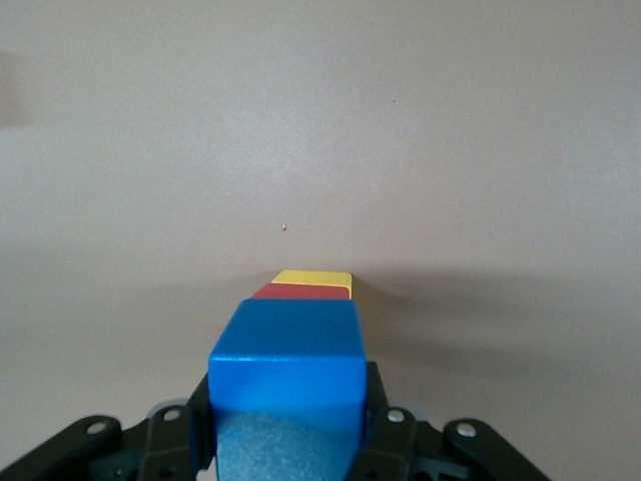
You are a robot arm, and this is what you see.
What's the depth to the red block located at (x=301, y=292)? 8.7 inches
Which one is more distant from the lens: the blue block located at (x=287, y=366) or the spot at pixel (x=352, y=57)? The spot at pixel (x=352, y=57)
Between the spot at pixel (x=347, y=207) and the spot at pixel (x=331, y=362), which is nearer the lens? The spot at pixel (x=331, y=362)
